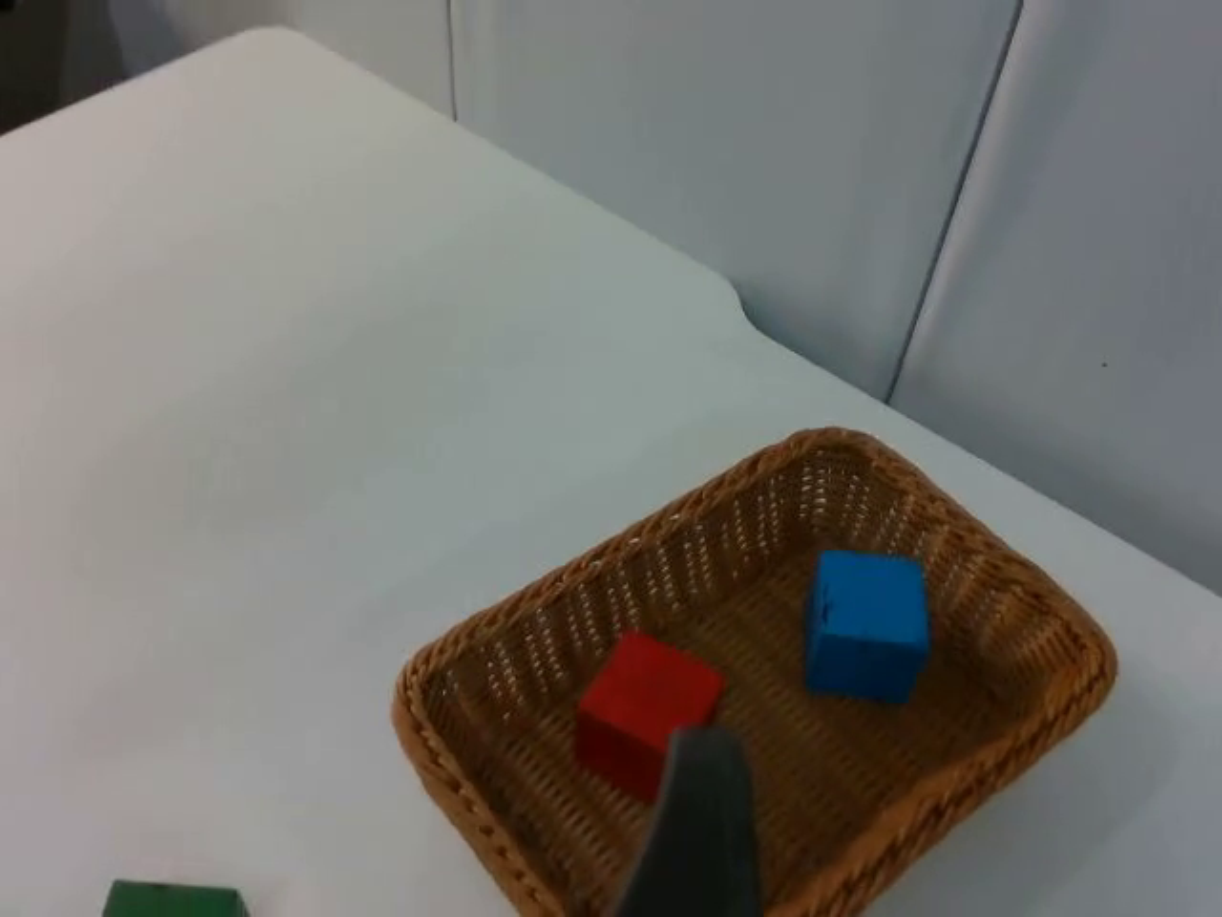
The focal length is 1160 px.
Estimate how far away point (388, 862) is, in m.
0.514
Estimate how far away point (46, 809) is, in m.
0.522
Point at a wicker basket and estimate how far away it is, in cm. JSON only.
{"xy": [863, 784], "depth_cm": 53.8}
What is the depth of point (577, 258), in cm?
80.5
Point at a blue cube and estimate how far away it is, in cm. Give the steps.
Position in the image: (867, 619)
Edge pixels: (860, 696), (876, 556)
Size in the image = sqrt((876 - 860)^2 + (696 - 556)^2) = 141 px
Actual size: about 6.8 cm
Depth = focal length * actual size / size in the image = 1160 * 6.8 / 141 = 55.9 cm
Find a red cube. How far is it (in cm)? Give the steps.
Position in the image: (652, 692)
Edge pixels: (602, 774), (683, 654)
Size in the image = sqrt((683 - 602)^2 + (774 - 654)^2) = 145 px
Actual size: about 6.5 cm
Depth = focal length * actual size / size in the image = 1160 * 6.5 / 145 = 52.0 cm
